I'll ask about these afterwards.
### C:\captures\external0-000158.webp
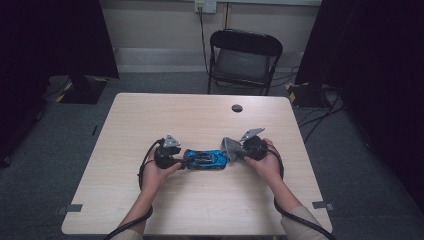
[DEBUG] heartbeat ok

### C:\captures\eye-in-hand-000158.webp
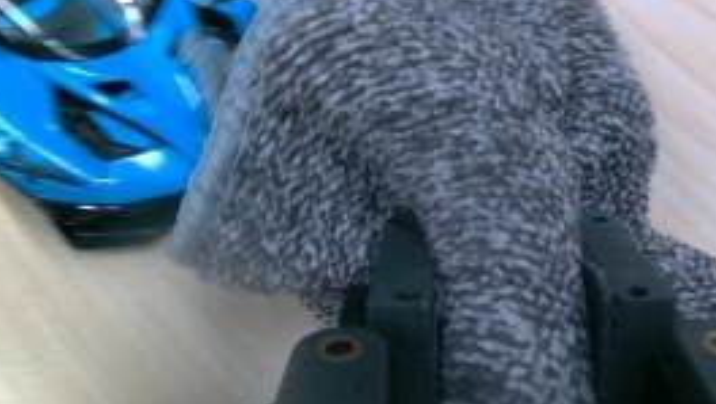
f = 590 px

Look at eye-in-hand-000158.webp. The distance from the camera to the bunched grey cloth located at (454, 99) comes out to 8.4 centimetres.
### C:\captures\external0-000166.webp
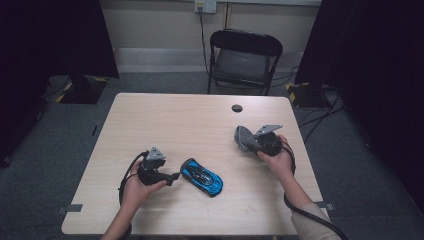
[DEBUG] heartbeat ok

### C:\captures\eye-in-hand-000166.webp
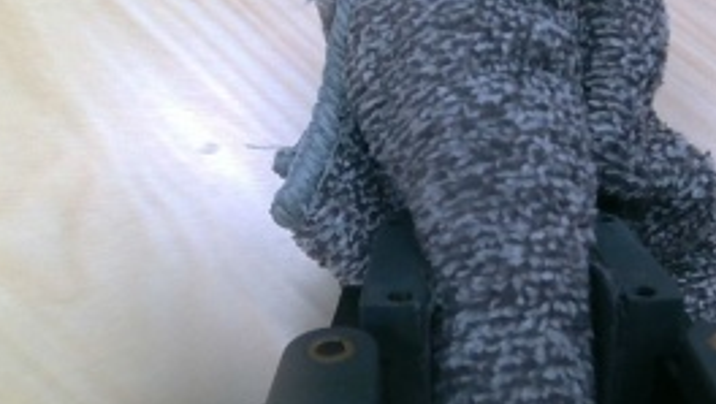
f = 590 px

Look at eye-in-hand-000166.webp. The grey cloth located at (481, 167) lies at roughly 7.5 centimetres from the camera.
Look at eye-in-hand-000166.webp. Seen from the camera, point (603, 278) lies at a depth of 7.1 centimetres.
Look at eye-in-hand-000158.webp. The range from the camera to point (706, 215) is 13.1 centimetres.
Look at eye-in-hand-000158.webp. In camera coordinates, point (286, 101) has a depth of 8.8 centimetres.
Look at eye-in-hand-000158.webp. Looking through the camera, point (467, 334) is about 7.5 centimetres away.
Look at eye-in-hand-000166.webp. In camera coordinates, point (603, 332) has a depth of 7.0 centimetres.
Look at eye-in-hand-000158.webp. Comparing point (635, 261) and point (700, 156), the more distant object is point (700, 156).
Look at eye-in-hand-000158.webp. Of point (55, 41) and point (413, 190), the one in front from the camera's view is point (413, 190).
